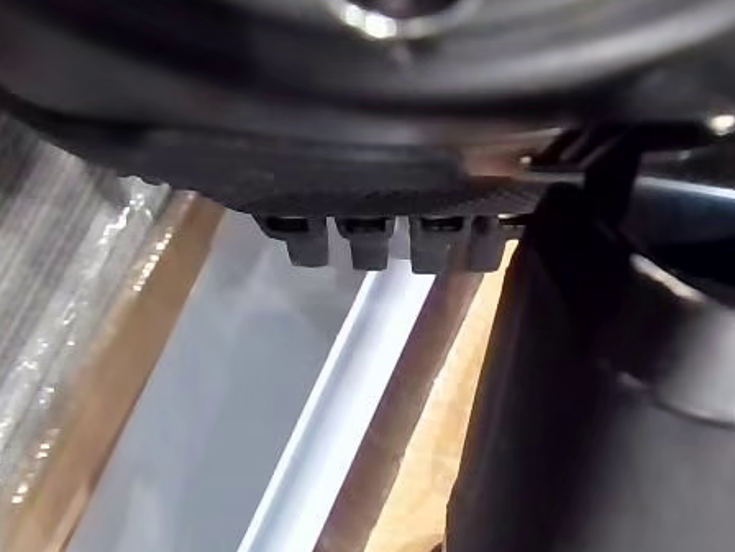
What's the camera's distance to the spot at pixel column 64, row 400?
The depth is 648 millimetres.
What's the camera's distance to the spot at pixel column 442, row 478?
The depth is 243 millimetres.
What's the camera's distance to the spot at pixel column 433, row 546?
The depth is 256 millimetres.
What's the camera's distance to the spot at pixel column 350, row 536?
The depth is 234 millimetres.
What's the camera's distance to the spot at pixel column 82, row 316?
The depth is 637 millimetres.
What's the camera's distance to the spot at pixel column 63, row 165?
The depth is 596 millimetres.
